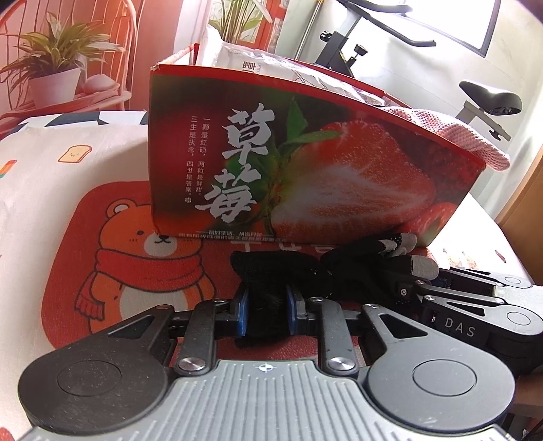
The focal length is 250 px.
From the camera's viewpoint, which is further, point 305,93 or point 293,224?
point 293,224

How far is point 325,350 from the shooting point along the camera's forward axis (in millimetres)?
67

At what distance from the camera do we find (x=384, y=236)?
205 millimetres

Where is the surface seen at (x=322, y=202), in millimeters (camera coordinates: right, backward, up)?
(42, -188, 20)

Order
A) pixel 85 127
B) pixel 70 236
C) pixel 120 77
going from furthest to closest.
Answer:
pixel 120 77, pixel 85 127, pixel 70 236

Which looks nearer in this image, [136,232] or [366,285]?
[366,285]

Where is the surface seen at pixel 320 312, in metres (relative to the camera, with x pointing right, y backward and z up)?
(0.021, -0.097, -0.034)

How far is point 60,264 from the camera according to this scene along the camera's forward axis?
0.475 feet

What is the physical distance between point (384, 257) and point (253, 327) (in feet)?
0.39

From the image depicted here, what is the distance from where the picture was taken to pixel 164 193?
161 mm

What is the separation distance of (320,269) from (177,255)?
104 mm

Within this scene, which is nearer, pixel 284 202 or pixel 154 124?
pixel 154 124

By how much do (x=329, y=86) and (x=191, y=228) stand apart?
0.26 meters

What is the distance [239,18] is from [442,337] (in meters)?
0.85

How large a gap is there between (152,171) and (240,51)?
0.23 m

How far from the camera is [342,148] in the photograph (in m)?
0.16

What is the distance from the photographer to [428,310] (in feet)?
0.43

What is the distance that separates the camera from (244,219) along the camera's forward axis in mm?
190

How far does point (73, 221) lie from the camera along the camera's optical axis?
6.91 inches

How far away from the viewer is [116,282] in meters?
0.15

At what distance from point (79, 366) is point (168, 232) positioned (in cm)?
14.6

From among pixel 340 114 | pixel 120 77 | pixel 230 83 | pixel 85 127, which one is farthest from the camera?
pixel 120 77

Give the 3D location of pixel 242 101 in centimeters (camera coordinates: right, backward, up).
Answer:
(-1.4, -12.7, 7.0)
